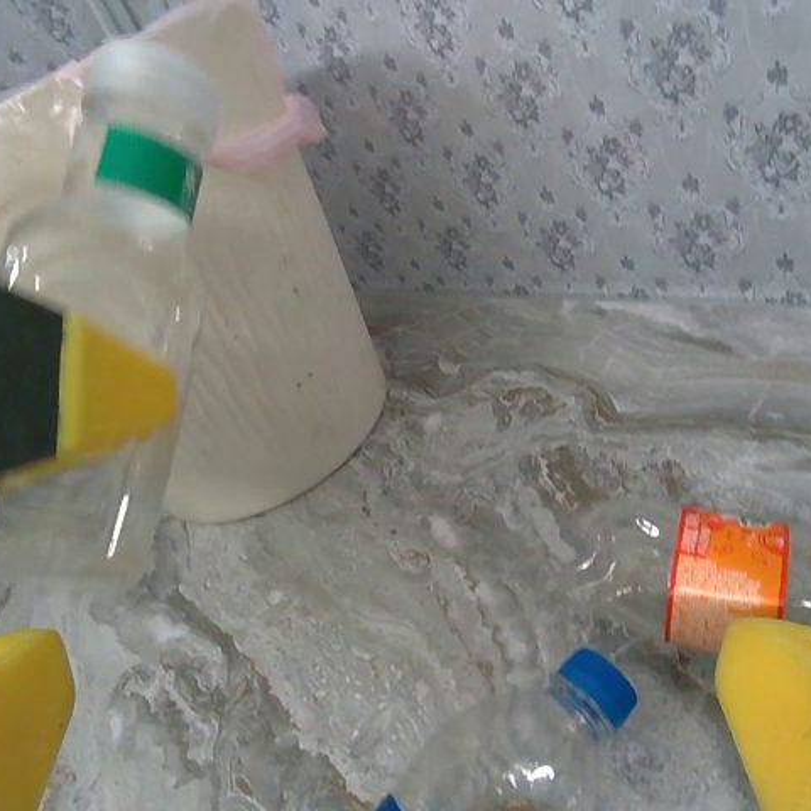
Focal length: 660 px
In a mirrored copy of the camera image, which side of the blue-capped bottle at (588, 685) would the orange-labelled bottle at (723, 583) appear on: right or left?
left

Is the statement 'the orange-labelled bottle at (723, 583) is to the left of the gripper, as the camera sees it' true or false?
false

